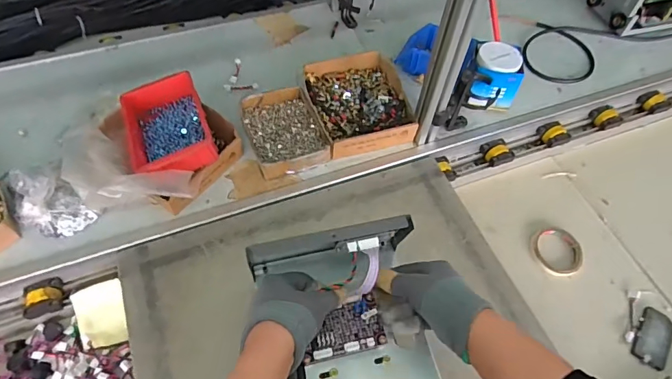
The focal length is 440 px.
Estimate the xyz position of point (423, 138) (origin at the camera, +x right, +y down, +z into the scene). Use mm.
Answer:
(173, -101, 868)

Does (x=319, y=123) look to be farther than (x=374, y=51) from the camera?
No

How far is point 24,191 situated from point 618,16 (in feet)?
4.374

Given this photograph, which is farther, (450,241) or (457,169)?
(457,169)

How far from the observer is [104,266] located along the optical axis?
74.4cm

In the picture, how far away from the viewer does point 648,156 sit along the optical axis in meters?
1.004

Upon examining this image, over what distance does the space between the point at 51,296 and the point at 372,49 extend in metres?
0.810

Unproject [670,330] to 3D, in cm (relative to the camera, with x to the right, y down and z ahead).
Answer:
(59.7, 25.1, 78.3)

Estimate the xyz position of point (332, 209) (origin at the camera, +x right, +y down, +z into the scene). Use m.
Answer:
(-0.007, 0.035, 0.791)

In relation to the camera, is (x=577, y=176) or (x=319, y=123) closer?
(x=319, y=123)

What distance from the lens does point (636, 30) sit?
1.125 meters

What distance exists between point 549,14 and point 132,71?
1.116 metres

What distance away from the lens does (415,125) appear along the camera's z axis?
84.8 cm

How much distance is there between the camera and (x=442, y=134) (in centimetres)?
89.6

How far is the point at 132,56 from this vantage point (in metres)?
0.978

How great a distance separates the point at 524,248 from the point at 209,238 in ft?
1.957

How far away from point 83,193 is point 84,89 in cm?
28.3

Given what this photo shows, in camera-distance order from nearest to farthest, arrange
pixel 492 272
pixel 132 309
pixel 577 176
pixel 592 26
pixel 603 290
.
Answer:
pixel 132 309, pixel 492 272, pixel 603 290, pixel 577 176, pixel 592 26

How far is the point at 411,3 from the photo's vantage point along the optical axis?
43.65 inches

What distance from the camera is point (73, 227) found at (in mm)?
746

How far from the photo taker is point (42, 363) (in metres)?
0.691

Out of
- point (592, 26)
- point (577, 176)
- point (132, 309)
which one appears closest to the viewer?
point (132, 309)

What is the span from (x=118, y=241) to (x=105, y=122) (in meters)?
0.217
